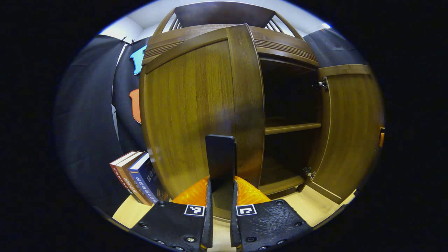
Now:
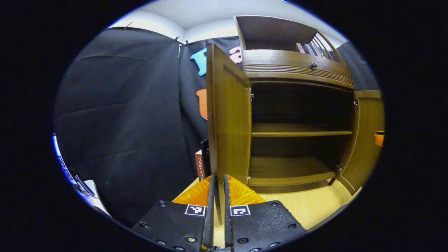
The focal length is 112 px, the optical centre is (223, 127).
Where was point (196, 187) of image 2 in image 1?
on the gripper
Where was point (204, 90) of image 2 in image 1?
[136, 89]
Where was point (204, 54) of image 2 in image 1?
[144, 51]
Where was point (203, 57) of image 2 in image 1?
[141, 55]
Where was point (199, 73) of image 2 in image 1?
[134, 72]
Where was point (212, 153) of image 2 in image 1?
moved
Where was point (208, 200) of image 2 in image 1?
on the gripper
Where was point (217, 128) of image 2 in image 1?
moved
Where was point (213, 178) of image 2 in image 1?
on the gripper
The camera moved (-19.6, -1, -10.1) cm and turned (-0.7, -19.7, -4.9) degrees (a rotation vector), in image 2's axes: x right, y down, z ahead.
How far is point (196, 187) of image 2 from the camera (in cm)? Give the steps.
Same point in image 1: it moves with the camera, so can't triangulate
Depth by eye ≈ 10.2 cm
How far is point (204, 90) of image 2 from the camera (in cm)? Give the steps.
Same point in image 1: (136, 89)
Lens distortion: too large to triangulate
Depth by eye ≈ 81.7 cm
